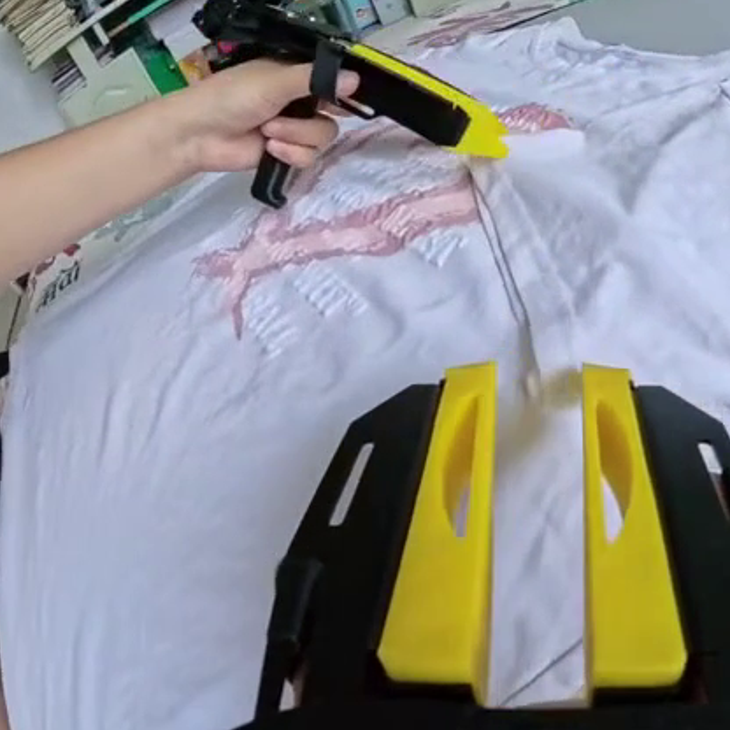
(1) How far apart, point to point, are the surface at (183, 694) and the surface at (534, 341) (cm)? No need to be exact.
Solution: ~29 cm
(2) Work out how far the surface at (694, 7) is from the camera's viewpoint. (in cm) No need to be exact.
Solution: ~53 cm
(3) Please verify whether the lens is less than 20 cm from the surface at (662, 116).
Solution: nope
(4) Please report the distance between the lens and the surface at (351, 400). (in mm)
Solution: ~305 mm
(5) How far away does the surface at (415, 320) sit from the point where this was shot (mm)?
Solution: ~320 mm
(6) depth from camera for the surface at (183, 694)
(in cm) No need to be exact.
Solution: ~25 cm
